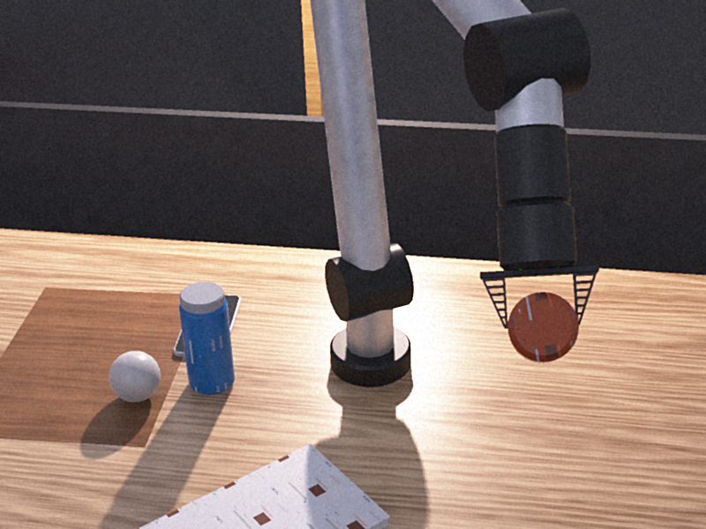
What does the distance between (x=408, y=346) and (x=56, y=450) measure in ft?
1.55

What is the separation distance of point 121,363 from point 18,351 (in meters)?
0.22

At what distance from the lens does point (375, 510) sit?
1.34m

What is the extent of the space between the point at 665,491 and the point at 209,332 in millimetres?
590

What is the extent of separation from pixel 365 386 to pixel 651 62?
10.827 feet

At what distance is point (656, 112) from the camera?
13.527 feet

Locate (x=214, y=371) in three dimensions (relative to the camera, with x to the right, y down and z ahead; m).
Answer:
(-0.180, 0.140, 1.531)

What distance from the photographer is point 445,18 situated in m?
4.97

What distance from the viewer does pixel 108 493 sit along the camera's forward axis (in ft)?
4.59

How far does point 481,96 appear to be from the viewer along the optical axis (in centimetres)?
113.3

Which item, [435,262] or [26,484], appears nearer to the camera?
[26,484]

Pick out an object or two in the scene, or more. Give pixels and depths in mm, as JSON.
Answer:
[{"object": "jar", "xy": [206, 338], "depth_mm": 1501}]

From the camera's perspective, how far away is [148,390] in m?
1.52

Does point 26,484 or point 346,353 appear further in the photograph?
point 346,353

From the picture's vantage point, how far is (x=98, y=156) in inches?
80.60

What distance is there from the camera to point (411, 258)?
6.019 ft

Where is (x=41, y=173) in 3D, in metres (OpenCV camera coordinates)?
(-0.554, -0.162, 2.086)

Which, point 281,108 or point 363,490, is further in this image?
point 281,108
